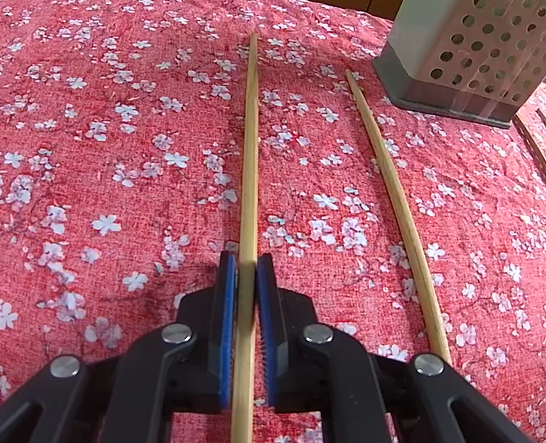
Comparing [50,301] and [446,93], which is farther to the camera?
[446,93]

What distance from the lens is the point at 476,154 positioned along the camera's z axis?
0.213 m

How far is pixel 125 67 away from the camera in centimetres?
18.0

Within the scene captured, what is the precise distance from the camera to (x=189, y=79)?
18.7 cm

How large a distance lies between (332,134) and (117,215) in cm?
11.7

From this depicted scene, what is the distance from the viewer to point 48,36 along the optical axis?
182 millimetres

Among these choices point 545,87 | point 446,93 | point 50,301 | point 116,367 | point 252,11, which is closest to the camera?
point 116,367

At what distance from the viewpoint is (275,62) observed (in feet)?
0.693

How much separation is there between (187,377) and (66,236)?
8.5cm

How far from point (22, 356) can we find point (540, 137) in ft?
1.302

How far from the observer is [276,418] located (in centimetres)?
10.7

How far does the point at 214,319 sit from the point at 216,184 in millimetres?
79

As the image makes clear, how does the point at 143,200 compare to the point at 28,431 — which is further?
the point at 143,200

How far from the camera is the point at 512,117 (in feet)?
0.791

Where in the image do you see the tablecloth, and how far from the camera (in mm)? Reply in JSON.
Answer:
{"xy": [12, 148], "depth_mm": 134}

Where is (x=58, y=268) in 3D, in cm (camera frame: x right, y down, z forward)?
(-7.7, 1.9, 11.3)

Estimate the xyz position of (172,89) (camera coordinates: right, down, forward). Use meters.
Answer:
(-0.054, -0.071, 0.178)

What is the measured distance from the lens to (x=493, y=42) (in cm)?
17.5
